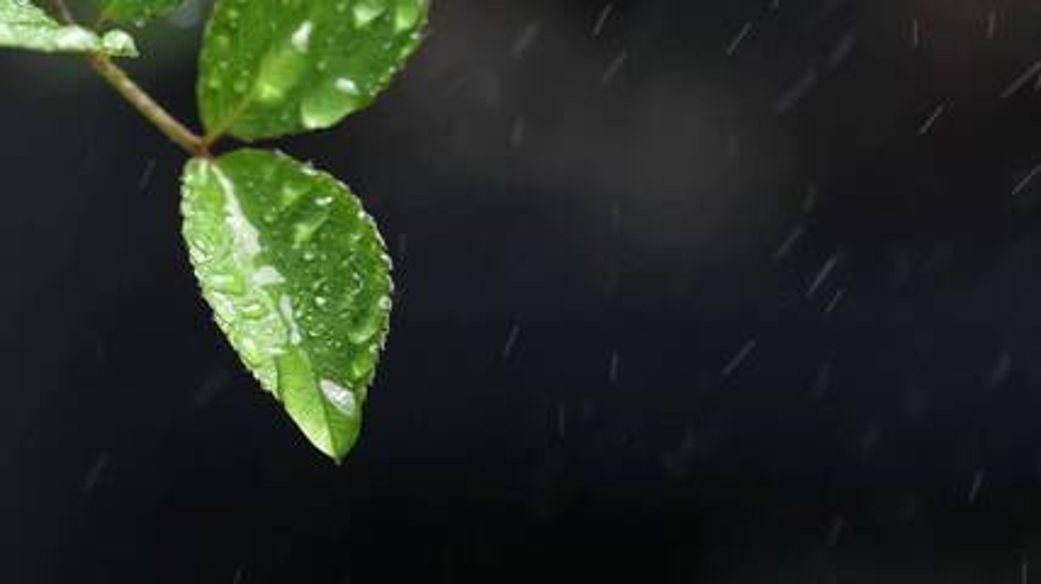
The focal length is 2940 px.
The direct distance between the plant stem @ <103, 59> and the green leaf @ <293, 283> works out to 3.7 cm.
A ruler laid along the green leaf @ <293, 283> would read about 3.6 cm.
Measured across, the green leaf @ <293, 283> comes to 2.1 cm.
